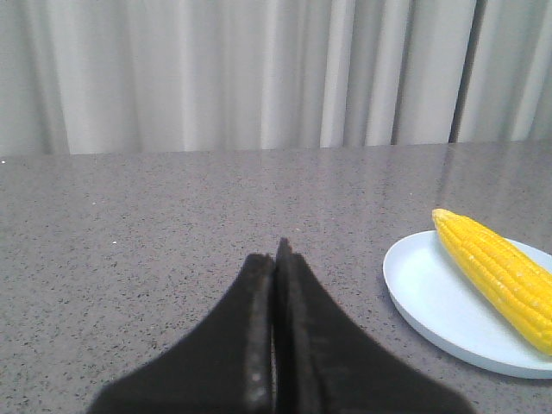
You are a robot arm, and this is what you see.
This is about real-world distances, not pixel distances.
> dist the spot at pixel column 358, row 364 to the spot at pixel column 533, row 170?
72.8 centimetres.
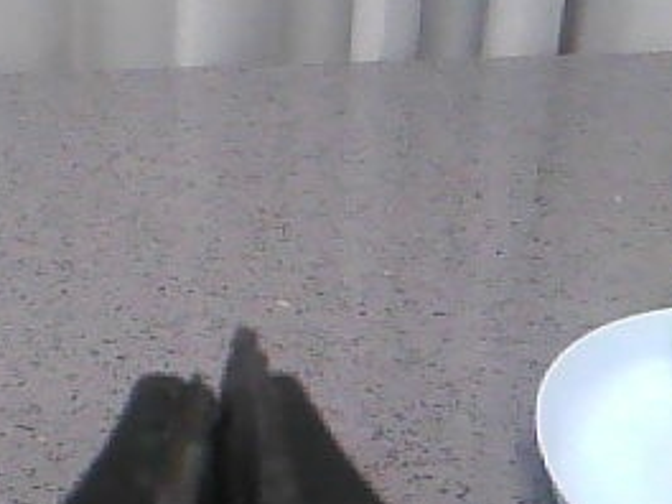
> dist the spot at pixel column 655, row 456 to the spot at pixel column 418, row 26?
41.3 centimetres.
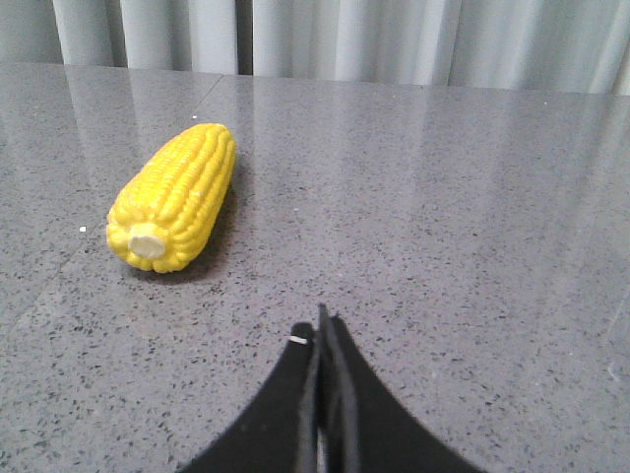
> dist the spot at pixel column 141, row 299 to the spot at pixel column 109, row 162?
18.8 centimetres.
